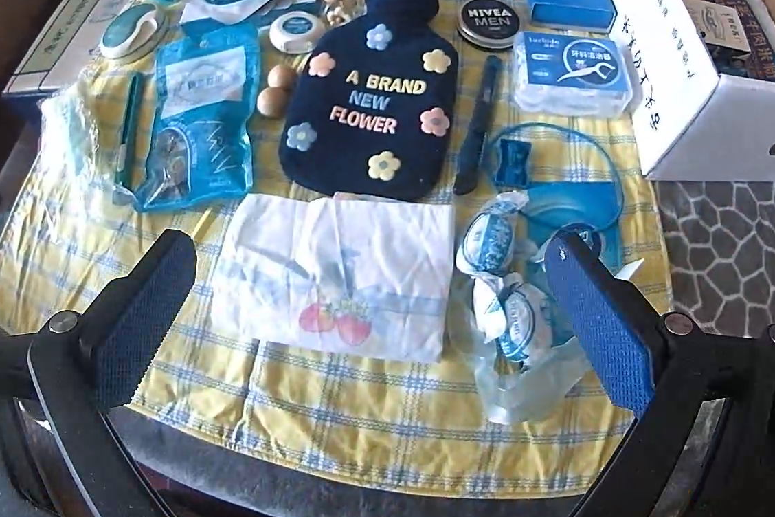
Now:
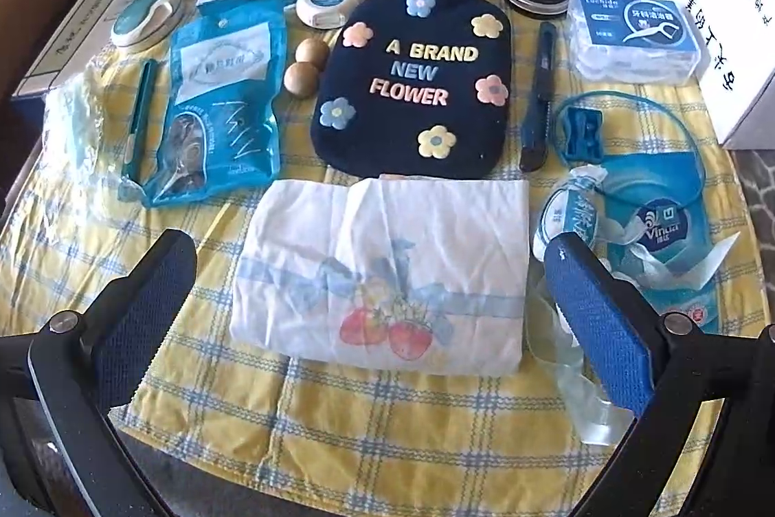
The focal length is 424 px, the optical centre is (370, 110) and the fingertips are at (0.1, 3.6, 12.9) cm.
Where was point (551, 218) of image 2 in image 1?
[472, 238]
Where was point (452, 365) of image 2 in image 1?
[387, 351]
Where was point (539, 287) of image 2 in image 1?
[462, 292]
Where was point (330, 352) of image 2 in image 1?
[292, 337]
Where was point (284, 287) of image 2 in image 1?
[255, 284]
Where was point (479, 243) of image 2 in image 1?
[411, 255]
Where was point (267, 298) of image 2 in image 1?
[241, 293]
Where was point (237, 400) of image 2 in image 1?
[217, 375]
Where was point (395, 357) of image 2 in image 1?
[342, 343]
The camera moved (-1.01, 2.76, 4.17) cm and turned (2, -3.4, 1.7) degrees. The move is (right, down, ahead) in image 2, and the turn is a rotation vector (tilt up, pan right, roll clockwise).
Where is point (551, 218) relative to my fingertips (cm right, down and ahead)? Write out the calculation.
Match in image 1: (472, 238)
Lens distortion: too large to triangulate
Depth ≈ 17.5 cm
Right of the camera ≈ 8.2 cm
Down from the camera ≈ 4.9 cm
From the fingertips = (right, down, depth) − fingertips = (8.2, 4.9, 17.5) − (0.1, 3.6, 12.9) = (8.1, 1.3, 4.6) cm
If I closed now, would that point be between the fingertips? no
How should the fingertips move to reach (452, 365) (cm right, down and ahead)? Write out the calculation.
Match in image 1: (387, 351)
Lens distortion: too large to triangulate
Depth ≈ 15.4 cm
Right of the camera ≈ 3.5 cm
Down from the camera ≈ 10.8 cm
From the fingertips = (right, down, depth) − fingertips = (3.5, 10.8, 15.4) − (0.1, 3.6, 12.9) = (3.4, 7.2, 2.5) cm
If I closed now, would that point be between the fingertips? no
